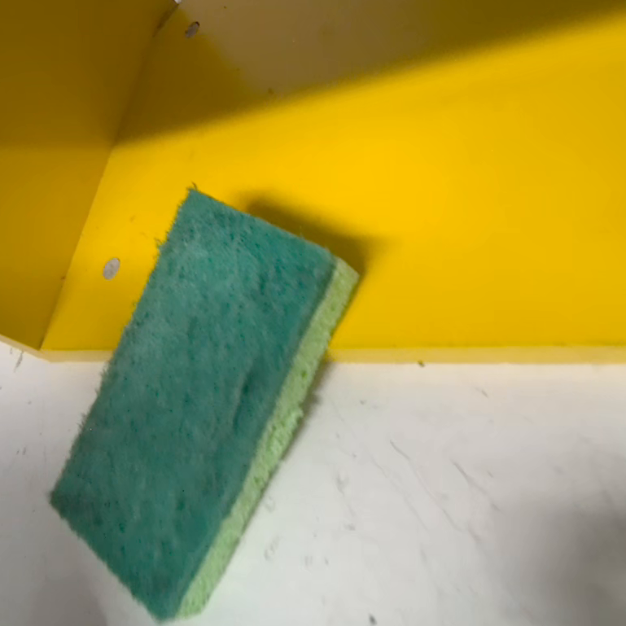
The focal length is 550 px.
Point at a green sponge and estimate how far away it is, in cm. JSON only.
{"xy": [197, 411], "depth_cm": 17.1}
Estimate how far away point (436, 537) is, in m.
0.15
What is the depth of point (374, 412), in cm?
17.3
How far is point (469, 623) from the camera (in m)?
0.14
